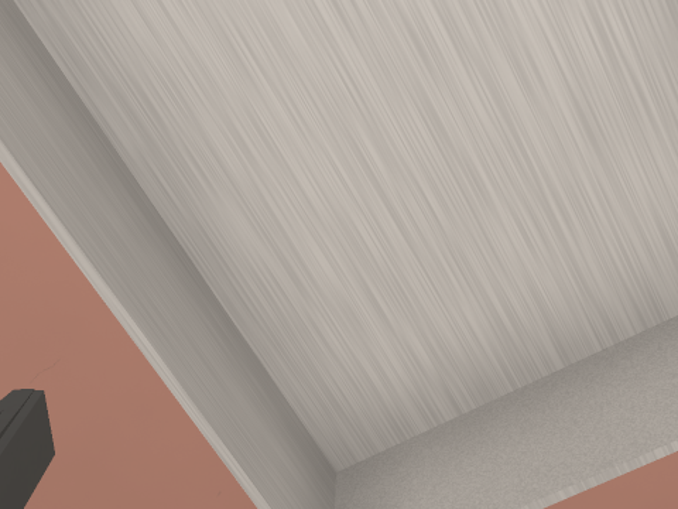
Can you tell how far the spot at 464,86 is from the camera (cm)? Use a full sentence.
The distance between the lens and the spot at 464,86 is 26.5cm.
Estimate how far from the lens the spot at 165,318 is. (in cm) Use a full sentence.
In camera coordinates, the spot at 165,318 has a depth of 25.0cm.
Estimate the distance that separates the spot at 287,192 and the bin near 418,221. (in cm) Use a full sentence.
The bin near 418,221 lies at a distance from the spot at 287,192 of about 4.7cm.
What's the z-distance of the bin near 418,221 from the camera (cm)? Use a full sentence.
In camera coordinates, the bin near 418,221 has a depth of 28.3cm.
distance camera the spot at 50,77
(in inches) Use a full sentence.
Relative to the camera, the spot at 50,77 sits at a depth of 10.1in.
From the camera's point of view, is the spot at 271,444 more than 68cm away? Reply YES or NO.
NO
